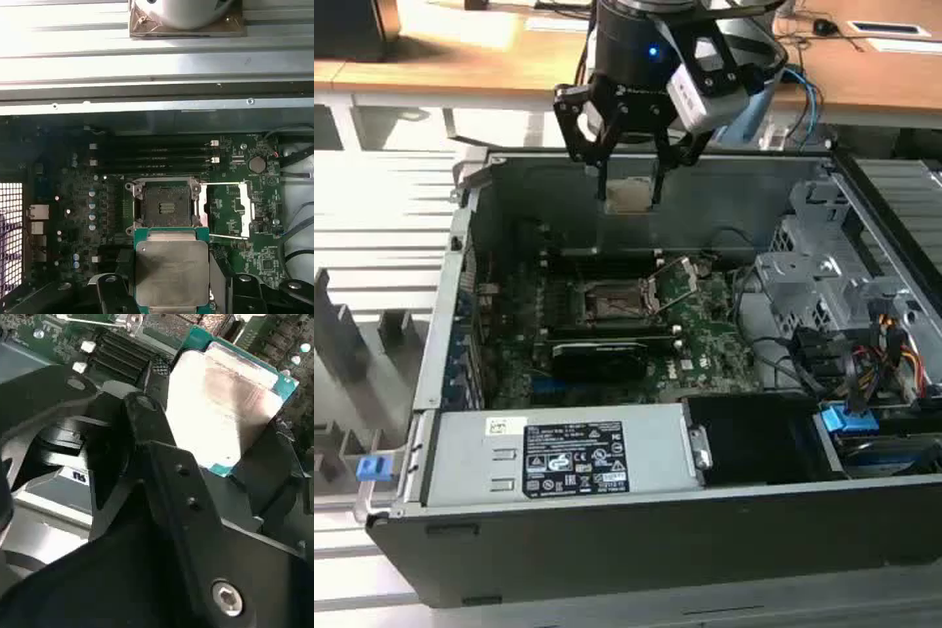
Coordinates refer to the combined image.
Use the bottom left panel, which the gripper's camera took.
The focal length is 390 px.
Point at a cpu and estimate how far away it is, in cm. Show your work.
Pixel: (220, 406)
Edges: (169, 379), (260, 429)
Span in pixels = √((260 - 169)² + (429 - 379)²) = 104 px
True span ≈ 3.9 cm
Distance from the camera = focal length × true span / span in pixels = 390 × 3.9 / 104 = 14.6 cm
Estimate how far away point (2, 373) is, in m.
0.287
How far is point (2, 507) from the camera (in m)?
0.061
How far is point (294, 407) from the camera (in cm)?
34.7
